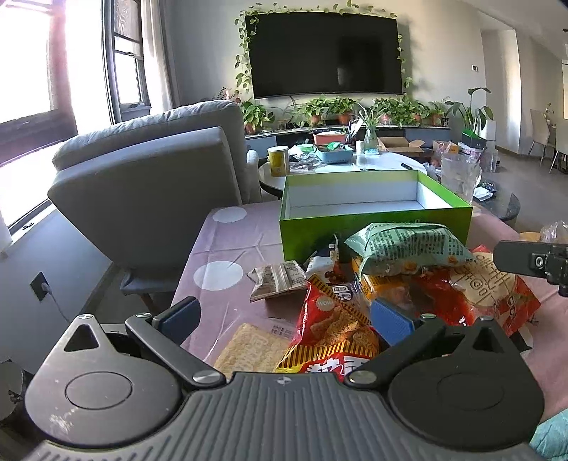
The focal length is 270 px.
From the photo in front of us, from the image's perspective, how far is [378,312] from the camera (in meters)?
0.124

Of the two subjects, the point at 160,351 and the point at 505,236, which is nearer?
the point at 160,351

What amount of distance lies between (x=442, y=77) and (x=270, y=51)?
6.428ft

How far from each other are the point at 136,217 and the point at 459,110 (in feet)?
10.677

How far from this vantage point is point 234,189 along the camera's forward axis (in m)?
0.649

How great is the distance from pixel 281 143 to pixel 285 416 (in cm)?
248.7

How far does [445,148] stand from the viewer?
2.216 meters

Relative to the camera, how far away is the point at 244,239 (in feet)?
1.403

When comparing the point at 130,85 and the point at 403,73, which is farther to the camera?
the point at 403,73

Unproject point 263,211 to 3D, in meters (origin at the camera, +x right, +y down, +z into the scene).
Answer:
(-0.038, -0.051, 0.518)

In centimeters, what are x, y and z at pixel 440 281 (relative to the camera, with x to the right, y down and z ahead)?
(16.2, 4.5, 23.7)

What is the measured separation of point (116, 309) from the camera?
1.015 meters

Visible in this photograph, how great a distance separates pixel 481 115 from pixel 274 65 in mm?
2323

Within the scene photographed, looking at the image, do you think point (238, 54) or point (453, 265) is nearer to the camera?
point (453, 265)

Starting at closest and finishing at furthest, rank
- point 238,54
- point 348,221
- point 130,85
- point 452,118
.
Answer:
1. point 348,221
2. point 130,85
3. point 238,54
4. point 452,118

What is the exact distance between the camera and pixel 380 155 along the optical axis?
1224 millimetres

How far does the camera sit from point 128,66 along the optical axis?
5.105 ft

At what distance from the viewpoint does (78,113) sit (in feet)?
3.484

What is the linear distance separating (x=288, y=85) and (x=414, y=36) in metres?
1.591

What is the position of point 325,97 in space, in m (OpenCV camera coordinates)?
(0.411, -1.371, 2.326)

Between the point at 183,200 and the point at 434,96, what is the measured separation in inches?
119.11

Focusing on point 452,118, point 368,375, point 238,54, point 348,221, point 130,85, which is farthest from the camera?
point 452,118

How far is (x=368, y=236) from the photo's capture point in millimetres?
273
